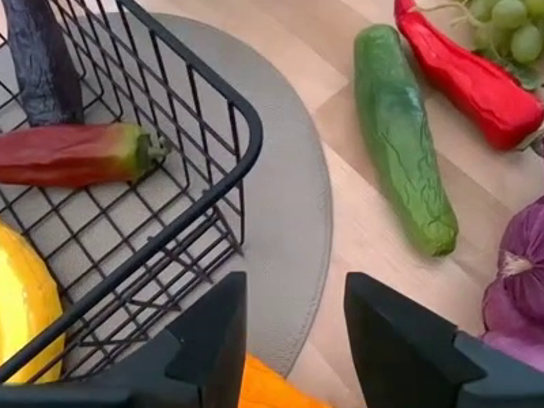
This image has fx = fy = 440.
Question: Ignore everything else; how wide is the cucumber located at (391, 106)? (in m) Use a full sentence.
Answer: Width-wise, the cucumber located at (391, 106) comes in at 0.038 metres.

